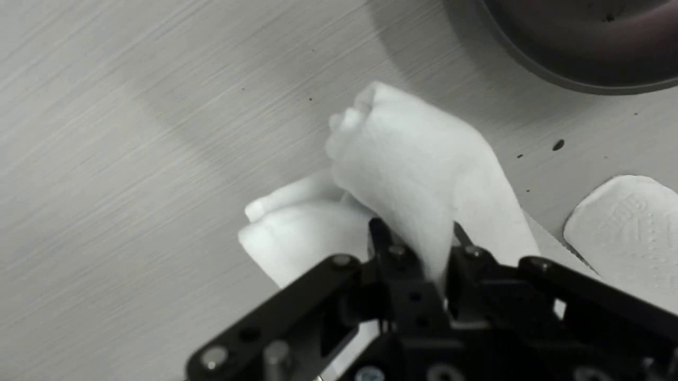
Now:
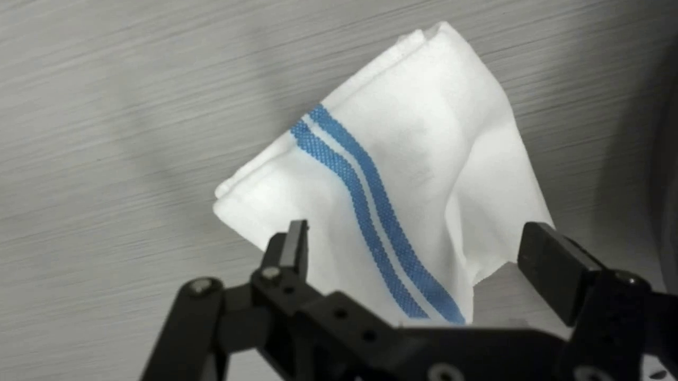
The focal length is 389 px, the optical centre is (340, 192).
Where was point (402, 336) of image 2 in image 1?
on the gripper
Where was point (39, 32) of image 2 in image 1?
out of view
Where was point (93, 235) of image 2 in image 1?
[52, 163]
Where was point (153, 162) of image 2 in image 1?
[72, 76]
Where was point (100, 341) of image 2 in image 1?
[99, 262]
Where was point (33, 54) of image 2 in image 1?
out of view
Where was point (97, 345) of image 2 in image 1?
[99, 267]
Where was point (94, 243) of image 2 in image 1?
[55, 170]
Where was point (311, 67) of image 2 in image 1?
out of view
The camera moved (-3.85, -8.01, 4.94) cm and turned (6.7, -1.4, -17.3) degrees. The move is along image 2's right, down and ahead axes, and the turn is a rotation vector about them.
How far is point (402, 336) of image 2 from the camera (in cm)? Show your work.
Same point in image 1: it moves with the camera, so can't triangulate
Estimated depth ≈ 8.5 cm
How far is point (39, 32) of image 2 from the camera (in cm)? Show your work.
Same point in image 1: out of view, so can't triangulate
Estimated depth ≈ 19.8 cm
